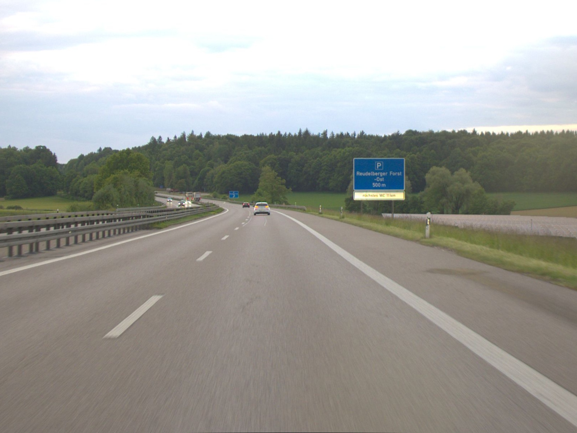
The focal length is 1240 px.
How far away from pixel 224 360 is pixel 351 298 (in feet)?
24.1

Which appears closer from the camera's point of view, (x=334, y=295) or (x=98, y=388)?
(x=98, y=388)

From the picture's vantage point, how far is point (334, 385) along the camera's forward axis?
1009 centimetres

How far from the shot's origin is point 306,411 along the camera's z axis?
8846 millimetres

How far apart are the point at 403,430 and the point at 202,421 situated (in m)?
1.38

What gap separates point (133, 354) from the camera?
1212cm

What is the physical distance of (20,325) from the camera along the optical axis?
1499 cm

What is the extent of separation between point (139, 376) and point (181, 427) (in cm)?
233

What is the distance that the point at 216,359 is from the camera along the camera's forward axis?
1176 centimetres

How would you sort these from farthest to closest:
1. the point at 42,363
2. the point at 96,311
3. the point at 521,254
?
the point at 521,254 > the point at 96,311 > the point at 42,363

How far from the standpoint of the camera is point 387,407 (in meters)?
9.11

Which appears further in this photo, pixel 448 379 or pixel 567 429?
pixel 448 379

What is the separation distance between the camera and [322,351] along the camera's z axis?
40.6ft

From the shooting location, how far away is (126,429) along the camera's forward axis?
26.9 ft

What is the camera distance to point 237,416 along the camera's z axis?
28.7 ft

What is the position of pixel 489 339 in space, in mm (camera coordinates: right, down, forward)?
(2200, 1329, 13498)

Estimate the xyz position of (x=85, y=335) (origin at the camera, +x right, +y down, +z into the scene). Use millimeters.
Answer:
(-2265, 1321, 13769)

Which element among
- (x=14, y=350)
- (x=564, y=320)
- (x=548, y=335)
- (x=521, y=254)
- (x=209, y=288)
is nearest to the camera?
(x=14, y=350)

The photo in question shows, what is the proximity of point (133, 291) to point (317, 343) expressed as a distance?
758 centimetres

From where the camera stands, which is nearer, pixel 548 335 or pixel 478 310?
pixel 548 335

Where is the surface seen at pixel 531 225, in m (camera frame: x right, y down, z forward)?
(7.08, 0.26, 36.05)

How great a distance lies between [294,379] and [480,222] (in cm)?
3827

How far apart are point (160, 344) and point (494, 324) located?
4.38 meters
